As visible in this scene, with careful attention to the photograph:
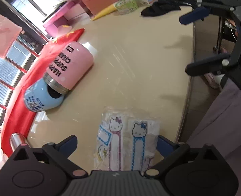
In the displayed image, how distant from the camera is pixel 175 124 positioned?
0.515 ft

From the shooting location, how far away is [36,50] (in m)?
0.661

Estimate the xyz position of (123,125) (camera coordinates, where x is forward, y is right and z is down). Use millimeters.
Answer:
(113, 3, 25)

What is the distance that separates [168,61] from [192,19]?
0.090m

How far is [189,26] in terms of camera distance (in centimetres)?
22.3

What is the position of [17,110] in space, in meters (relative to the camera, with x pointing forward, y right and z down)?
(0.383, -0.416, 0.041)

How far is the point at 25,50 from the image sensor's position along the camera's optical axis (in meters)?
0.599

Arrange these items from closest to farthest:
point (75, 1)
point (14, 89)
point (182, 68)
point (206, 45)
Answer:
point (182, 68) < point (75, 1) < point (14, 89) < point (206, 45)

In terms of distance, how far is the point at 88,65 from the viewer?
0.915ft

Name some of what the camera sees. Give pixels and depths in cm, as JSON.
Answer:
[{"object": "blue cup", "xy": [41, 99], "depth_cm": 24.1}, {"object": "beige table", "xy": [133, 64], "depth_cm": 24.0}, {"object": "pink cup", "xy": [70, 67], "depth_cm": 24.3}]

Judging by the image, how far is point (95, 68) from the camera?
0.943 ft

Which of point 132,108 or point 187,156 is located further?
point 132,108

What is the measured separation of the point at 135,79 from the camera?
8.72 inches

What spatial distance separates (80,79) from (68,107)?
0.073 m

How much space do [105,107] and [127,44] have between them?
0.525 ft

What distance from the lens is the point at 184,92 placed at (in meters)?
0.170

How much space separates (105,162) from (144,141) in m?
0.045

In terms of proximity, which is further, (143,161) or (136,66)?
(136,66)
